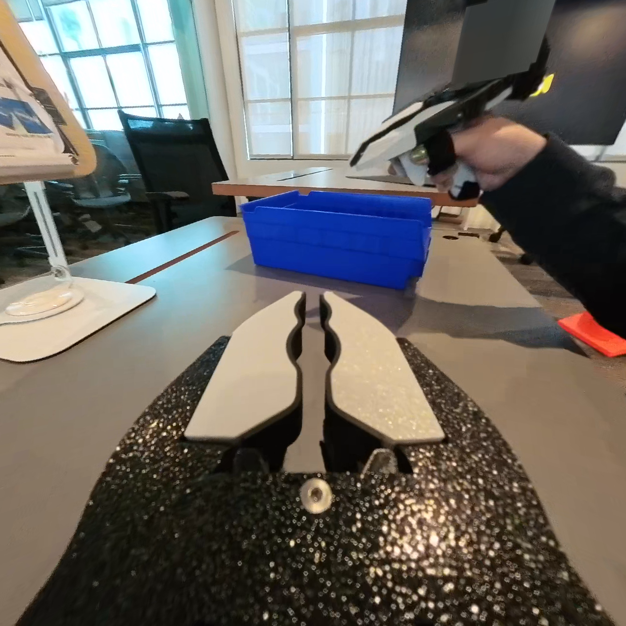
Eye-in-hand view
- What's the distance from my viewpoint to the surface at (x=55, y=494)?
- Looking through the camera, the surface at (x=55, y=494) is about 15.7 centimetres away.
- So how far away from us is the surface at (x=562, y=114) in this picture?
- In this image, the depth of the surface at (x=562, y=114) is roughly 198.0 centimetres.
- In the actual world, the surface at (x=155, y=162) is how far from the surface at (x=606, y=590)?
- The distance separating the surface at (x=155, y=162) and the surface at (x=606, y=590) is roughly 165.3 centimetres.
- Is the camera more than 310 centimetres away from the surface at (x=155, y=162)? (yes/no)
- no
